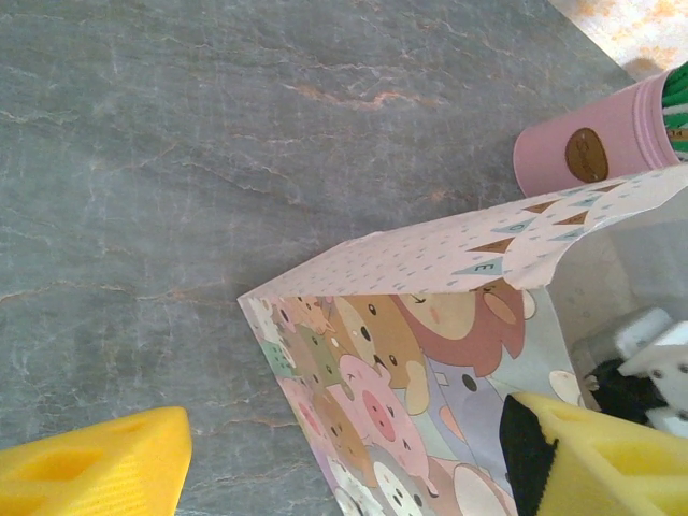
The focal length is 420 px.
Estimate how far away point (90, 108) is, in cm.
29.6
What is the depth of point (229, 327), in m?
0.33
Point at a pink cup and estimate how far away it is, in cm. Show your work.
Location: (615, 137)
Endpoints: (514, 152), (662, 120)
Span in pixels = √((662 − 514)² + (152 − 120)²) = 151 px
Physical span ≈ 15.1 cm
Depth = focal length × physical span ÷ span in pixels = 420 × 15.1 ÷ 151 = 42.0 cm
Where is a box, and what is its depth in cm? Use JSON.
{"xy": [398, 339], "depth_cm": 16.0}
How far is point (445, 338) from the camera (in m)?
0.14
